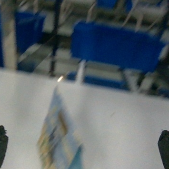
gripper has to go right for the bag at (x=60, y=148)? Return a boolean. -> false
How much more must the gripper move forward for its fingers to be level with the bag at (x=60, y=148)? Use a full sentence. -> Ignoring sideways offset, the bag at (x=60, y=148) is ahead of the fingertips along the approach axis by 0.140 m.
